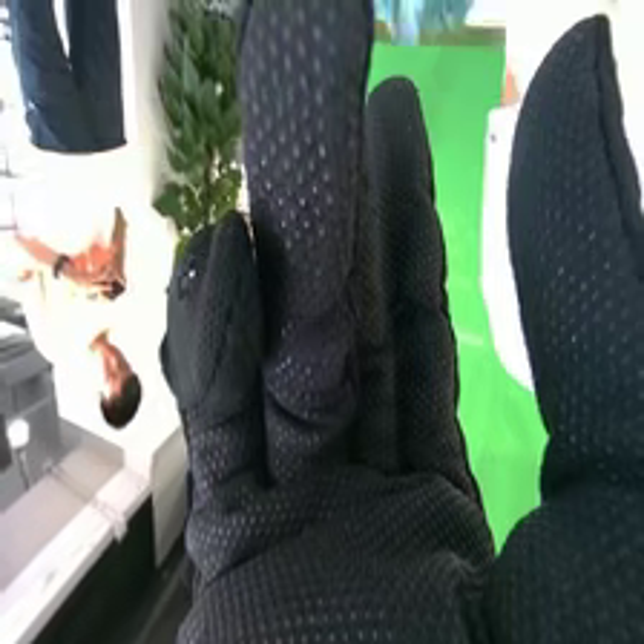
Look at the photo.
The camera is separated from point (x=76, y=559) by 7.5 feet.
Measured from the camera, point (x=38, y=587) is 7.0 feet away.
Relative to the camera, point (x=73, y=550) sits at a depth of 7.6 feet.
